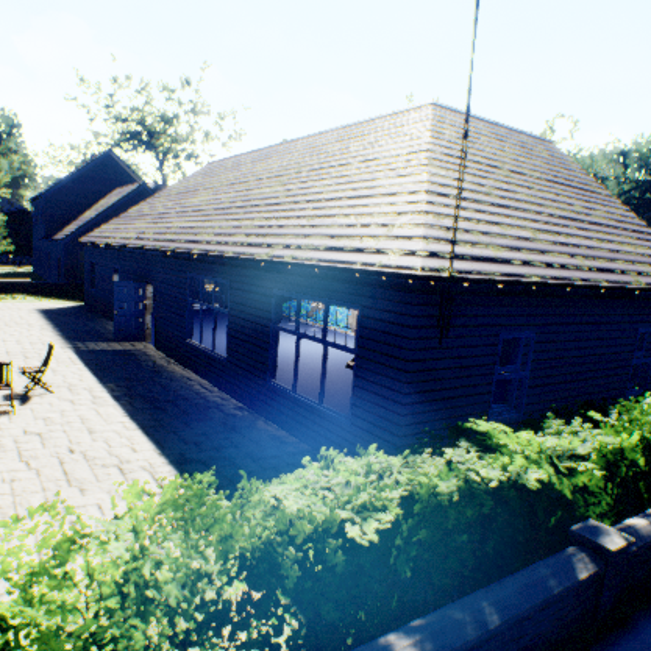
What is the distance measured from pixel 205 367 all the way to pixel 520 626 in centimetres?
1066

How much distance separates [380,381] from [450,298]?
167cm

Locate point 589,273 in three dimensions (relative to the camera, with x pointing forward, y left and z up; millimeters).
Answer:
(9856, -5009, 971)

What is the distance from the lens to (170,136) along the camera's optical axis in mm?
56864

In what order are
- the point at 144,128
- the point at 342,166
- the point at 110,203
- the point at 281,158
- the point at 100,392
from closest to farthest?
the point at 100,392 < the point at 342,166 < the point at 281,158 < the point at 110,203 < the point at 144,128

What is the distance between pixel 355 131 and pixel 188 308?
7281mm

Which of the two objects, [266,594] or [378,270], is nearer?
[266,594]

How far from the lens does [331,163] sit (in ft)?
45.2

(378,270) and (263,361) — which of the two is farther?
(263,361)

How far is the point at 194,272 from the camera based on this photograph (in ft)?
46.3

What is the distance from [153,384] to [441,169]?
339 inches

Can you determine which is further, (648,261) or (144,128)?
(144,128)

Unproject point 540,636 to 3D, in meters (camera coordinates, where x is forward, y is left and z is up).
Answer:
(4.59, -1.97, -2.86)

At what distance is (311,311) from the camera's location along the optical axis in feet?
88.7

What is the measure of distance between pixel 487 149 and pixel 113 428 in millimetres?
10944

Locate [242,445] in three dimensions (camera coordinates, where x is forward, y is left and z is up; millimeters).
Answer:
(9258, 1576, -2267)

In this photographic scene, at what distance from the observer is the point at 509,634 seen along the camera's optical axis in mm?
4249

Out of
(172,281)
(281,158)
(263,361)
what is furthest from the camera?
(281,158)

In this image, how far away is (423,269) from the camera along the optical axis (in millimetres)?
7022

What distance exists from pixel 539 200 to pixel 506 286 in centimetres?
467

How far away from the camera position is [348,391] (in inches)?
545

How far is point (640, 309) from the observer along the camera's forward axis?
1144 cm

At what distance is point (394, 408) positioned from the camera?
764 centimetres
